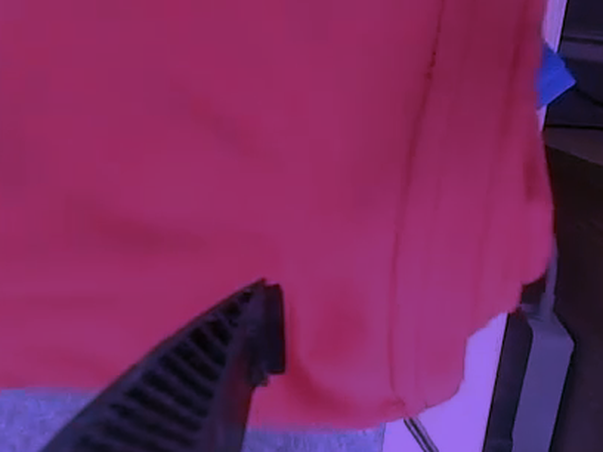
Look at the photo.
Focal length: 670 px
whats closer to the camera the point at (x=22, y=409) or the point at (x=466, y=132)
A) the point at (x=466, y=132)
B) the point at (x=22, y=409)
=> A) the point at (x=466, y=132)
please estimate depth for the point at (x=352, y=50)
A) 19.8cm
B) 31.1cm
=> A) 19.8cm
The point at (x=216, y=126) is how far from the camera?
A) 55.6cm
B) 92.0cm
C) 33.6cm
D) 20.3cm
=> D) 20.3cm
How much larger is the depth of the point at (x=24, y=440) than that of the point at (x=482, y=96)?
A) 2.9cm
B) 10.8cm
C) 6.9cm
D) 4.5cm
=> C) 6.9cm
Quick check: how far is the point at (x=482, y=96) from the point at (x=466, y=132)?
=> 1.2cm
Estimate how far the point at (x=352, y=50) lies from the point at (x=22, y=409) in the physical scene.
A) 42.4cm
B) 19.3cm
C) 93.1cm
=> B) 19.3cm
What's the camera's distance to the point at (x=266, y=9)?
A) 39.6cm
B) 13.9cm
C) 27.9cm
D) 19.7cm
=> D) 19.7cm
